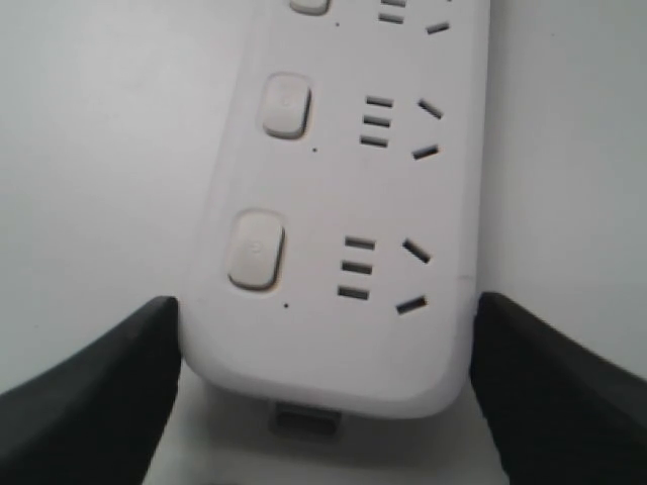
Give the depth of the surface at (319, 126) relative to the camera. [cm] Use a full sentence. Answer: The depth of the surface at (319, 126) is 13.5 centimeters.
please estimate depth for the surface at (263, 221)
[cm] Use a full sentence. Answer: The depth of the surface at (263, 221) is 12.2 centimeters.
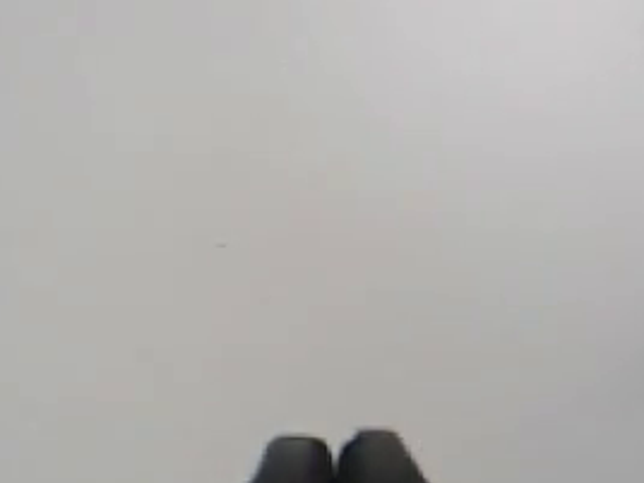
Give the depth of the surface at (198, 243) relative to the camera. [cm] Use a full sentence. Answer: The depth of the surface at (198, 243) is 41.2 centimeters.
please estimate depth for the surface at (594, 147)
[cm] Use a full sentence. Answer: The depth of the surface at (594, 147) is 35.7 centimeters.
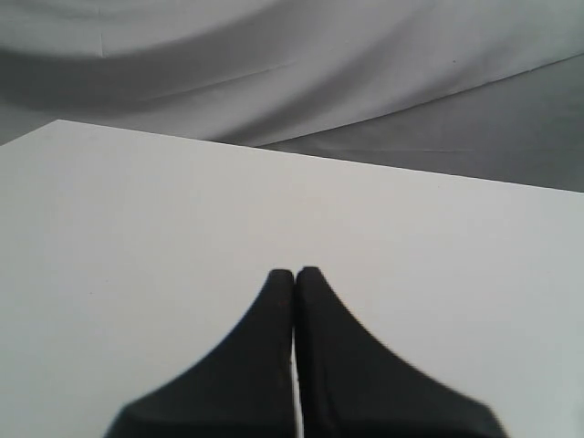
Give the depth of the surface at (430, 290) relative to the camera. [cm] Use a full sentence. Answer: The depth of the surface at (430, 290) is 44.5 centimeters.
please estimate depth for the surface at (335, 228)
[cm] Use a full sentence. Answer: The depth of the surface at (335, 228) is 53.9 centimeters.
